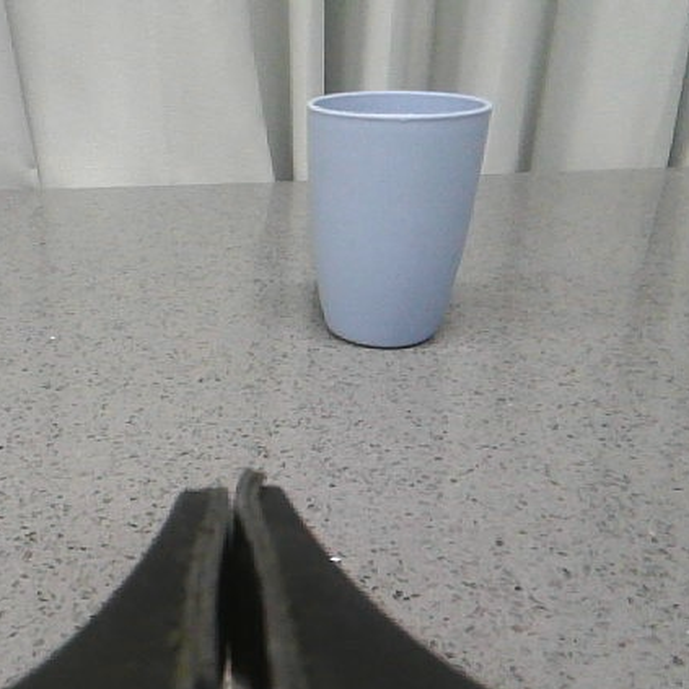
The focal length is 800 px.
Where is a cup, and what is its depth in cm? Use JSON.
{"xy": [393, 155], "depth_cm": 31.7}
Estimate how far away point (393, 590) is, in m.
0.221
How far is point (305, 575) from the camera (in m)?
0.091
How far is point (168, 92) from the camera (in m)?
0.626
